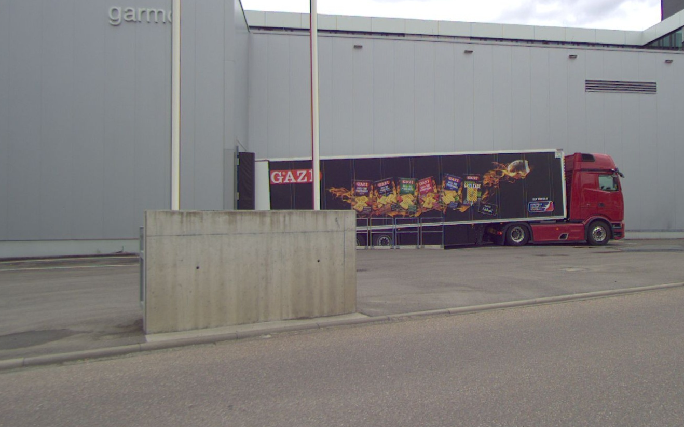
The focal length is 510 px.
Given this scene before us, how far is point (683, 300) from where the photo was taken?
780cm

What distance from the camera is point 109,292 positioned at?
895 centimetres

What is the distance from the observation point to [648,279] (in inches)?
375

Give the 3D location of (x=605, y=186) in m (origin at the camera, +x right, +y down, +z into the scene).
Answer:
(11.59, -1.16, 21.67)

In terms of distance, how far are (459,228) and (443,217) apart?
2.73 feet

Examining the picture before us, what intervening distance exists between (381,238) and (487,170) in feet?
17.0

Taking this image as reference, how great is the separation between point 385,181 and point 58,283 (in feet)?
41.9

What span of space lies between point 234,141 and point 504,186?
11.0 m

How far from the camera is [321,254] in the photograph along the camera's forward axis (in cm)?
689

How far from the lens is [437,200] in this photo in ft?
67.8

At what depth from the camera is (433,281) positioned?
9532mm

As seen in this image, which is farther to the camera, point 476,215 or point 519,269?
point 476,215

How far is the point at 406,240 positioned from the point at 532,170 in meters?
6.49

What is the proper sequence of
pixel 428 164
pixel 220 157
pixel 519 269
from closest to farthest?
1. pixel 519 269
2. pixel 220 157
3. pixel 428 164

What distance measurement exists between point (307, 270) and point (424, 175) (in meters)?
14.5

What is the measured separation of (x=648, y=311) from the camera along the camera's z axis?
22.9 feet

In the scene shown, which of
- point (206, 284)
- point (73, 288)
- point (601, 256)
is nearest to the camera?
point (206, 284)

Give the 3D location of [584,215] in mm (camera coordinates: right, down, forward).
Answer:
(10429, 86, 21254)

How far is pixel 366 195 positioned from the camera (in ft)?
67.0

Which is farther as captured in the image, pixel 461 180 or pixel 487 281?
pixel 461 180

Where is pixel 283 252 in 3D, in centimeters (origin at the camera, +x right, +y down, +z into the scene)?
(-75, 48, 667)

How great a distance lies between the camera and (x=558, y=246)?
18443 millimetres

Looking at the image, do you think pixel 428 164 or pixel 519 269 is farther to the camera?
pixel 428 164
